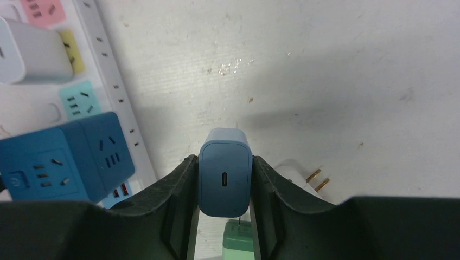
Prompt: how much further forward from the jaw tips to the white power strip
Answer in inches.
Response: 5

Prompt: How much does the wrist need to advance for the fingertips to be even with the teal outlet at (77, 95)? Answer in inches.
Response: 3

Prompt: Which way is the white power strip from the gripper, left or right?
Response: left

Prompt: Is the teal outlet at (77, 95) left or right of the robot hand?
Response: left

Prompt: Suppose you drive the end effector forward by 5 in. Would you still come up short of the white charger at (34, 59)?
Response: No.

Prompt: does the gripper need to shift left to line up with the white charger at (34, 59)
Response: Yes.

